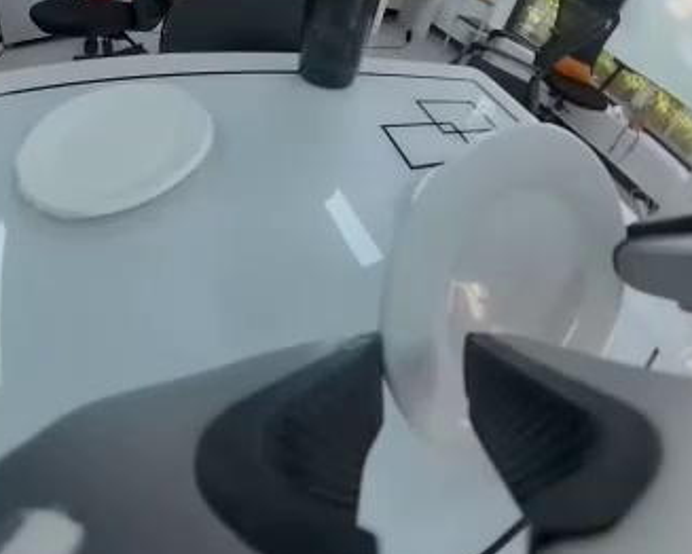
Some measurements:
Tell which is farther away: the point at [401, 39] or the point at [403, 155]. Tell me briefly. The point at [401, 39] is further.
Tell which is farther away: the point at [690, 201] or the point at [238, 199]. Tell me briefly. The point at [690, 201] is further.
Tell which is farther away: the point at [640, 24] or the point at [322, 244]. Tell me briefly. The point at [640, 24] is further.
